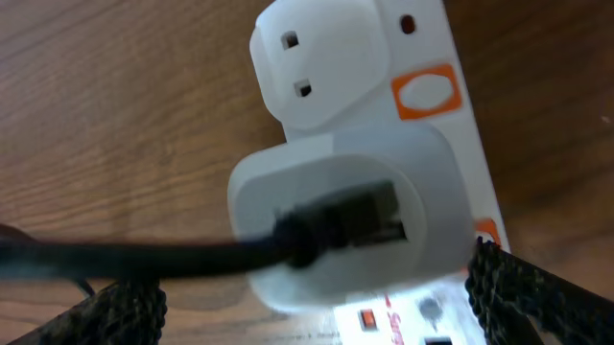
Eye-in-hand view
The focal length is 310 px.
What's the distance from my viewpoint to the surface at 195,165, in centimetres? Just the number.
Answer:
16.7
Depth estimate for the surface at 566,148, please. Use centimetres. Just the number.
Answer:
11.1
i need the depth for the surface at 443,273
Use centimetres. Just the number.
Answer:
7.7
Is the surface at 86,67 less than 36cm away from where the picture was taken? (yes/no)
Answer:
Yes
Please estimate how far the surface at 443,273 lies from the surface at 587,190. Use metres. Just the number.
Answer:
0.076
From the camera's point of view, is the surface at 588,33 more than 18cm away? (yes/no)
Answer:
No
